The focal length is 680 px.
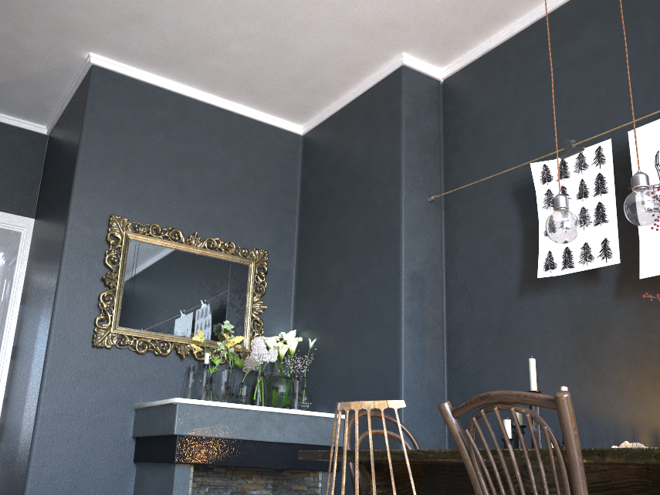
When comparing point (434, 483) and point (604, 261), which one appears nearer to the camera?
point (434, 483)

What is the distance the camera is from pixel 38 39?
3.97 m

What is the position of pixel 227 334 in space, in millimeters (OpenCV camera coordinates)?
(-618, 525, 4088)

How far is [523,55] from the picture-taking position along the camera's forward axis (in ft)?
12.0

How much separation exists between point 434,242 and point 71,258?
2.02 metres

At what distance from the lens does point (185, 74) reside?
4.28 meters

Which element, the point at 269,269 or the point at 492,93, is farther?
the point at 269,269

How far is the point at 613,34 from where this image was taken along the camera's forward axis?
3.20 meters

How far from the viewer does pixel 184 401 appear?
3.27 meters

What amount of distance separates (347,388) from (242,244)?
3.91 feet

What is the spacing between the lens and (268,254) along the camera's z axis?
14.6 feet

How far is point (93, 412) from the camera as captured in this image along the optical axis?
3608 mm

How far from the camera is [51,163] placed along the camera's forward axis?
464cm

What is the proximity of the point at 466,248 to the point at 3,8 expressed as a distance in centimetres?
284

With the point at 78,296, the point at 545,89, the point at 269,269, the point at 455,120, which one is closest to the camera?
the point at 545,89

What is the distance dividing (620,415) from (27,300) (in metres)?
3.51

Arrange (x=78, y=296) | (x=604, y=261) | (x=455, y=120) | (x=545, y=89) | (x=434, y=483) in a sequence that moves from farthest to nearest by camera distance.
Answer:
(x=455, y=120)
(x=78, y=296)
(x=545, y=89)
(x=604, y=261)
(x=434, y=483)

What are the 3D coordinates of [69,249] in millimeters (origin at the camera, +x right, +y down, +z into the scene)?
(-1446, 13, 3747)

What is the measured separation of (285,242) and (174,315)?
0.96 meters

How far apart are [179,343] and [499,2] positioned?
100 inches

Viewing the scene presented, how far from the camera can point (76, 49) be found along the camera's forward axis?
4.05m

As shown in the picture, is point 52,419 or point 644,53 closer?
point 644,53

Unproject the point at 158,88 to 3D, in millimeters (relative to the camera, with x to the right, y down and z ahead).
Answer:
(-1086, -1007, 4319)
